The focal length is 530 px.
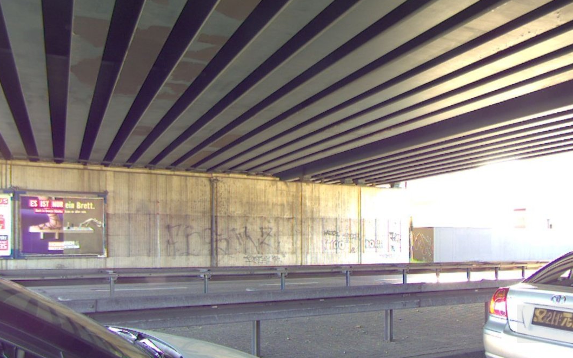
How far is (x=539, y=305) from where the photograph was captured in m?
4.48

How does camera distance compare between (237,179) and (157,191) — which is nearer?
(157,191)

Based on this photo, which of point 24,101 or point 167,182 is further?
point 167,182

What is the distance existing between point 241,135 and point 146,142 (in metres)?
5.18

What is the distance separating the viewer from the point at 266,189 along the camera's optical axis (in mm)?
29387

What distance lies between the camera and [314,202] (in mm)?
30929

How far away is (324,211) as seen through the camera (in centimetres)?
3126

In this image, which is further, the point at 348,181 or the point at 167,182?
the point at 348,181

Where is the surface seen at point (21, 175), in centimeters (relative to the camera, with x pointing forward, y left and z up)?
(2296, 1147, 12)

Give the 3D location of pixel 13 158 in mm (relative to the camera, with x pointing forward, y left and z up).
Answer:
(23009, 11809, 846)

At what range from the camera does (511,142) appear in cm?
2224

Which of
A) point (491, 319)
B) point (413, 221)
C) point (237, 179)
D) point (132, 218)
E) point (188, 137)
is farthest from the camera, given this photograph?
point (413, 221)

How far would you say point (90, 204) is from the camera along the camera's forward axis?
24288 millimetres

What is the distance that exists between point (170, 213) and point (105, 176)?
3522 mm

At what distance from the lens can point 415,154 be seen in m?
25.1

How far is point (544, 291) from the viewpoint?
4.53m

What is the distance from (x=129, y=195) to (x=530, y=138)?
17.7 metres

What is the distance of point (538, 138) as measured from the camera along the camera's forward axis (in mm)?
21214

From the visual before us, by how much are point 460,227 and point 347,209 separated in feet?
34.6

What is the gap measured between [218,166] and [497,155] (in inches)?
547

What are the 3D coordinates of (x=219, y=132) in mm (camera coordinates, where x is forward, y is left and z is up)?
(19608, 2442, 1618)

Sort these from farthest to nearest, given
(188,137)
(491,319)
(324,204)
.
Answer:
1. (324,204)
2. (188,137)
3. (491,319)

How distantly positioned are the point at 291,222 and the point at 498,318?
83.1 feet
